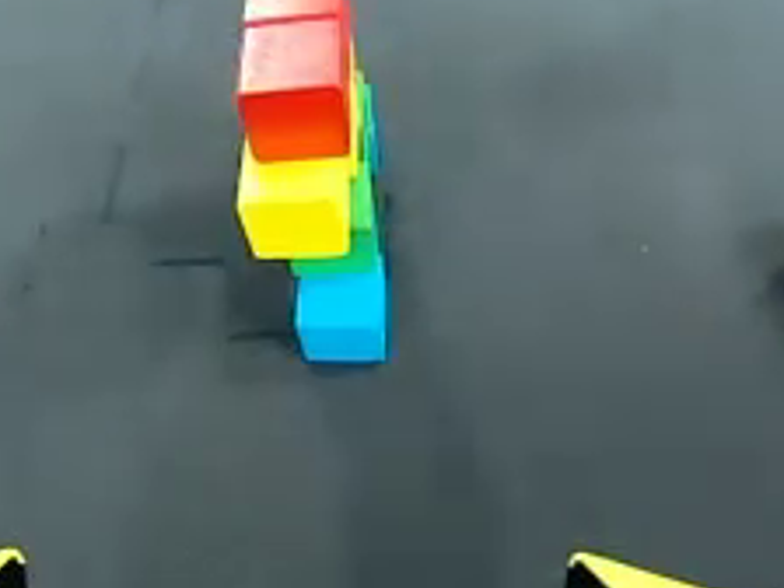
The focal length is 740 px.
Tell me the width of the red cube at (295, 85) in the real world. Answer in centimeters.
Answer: 3.1 centimeters
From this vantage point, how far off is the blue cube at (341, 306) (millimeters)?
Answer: 262 millimeters
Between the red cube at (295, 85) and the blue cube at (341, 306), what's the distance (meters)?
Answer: 0.090 meters
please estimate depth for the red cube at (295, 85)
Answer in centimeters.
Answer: 19.9 centimeters
